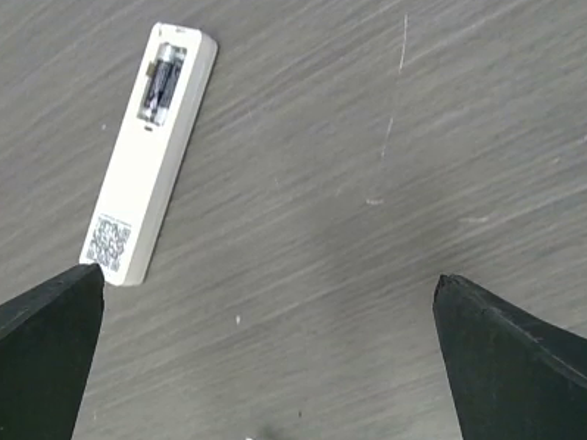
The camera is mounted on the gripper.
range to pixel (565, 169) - 0.25 meters
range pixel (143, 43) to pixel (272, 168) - 0.12 meters
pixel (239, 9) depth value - 0.33 meters
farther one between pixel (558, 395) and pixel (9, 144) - Pixel (9, 144)
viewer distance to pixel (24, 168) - 0.38 meters
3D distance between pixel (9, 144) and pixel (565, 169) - 0.35 meters
